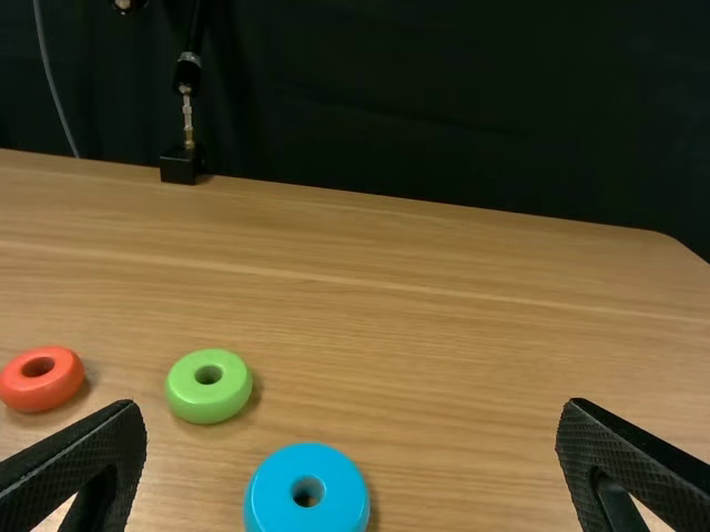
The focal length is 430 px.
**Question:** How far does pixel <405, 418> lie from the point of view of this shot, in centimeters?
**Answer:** around 28.7 centimeters

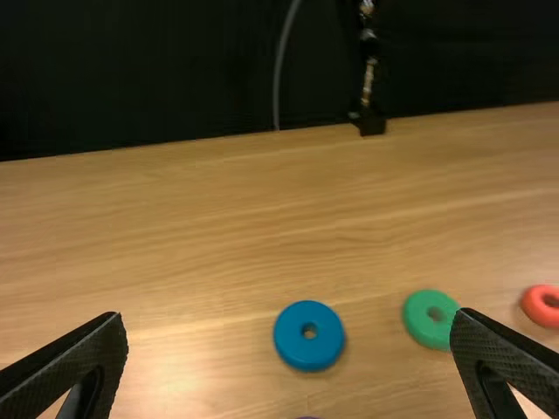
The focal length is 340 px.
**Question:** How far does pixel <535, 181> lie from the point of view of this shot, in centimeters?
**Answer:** around 49.4 centimeters

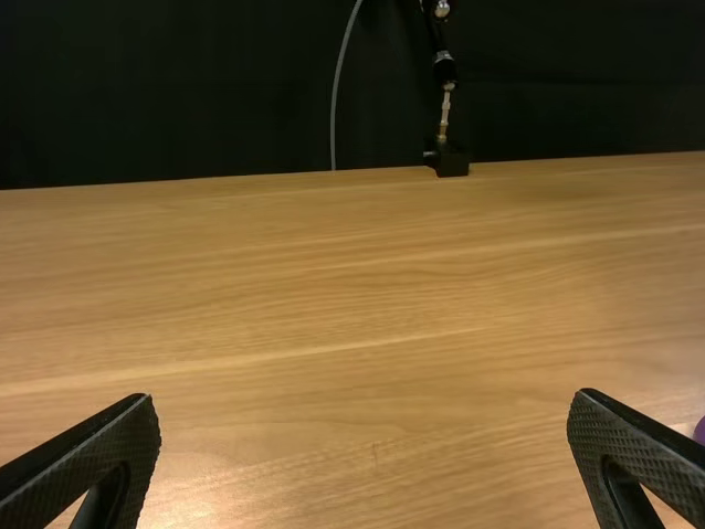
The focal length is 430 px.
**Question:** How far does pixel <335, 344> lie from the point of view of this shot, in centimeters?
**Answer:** around 31.9 centimeters

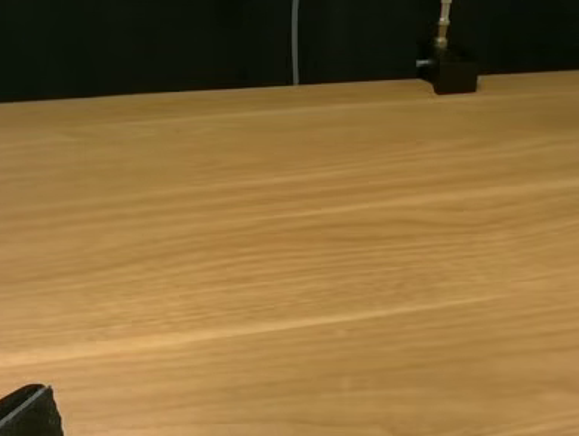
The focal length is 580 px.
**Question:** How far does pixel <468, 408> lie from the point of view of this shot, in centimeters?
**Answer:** around 26.7 centimeters

